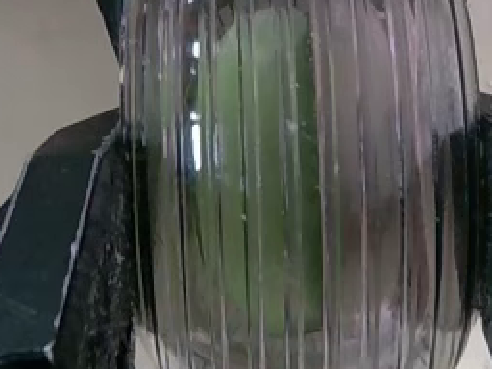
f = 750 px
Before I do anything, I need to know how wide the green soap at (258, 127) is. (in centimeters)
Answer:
1.3 centimeters.
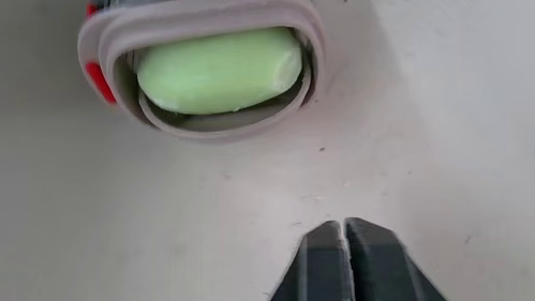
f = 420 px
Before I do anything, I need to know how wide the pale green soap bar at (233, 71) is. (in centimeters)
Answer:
2.0 centimeters.
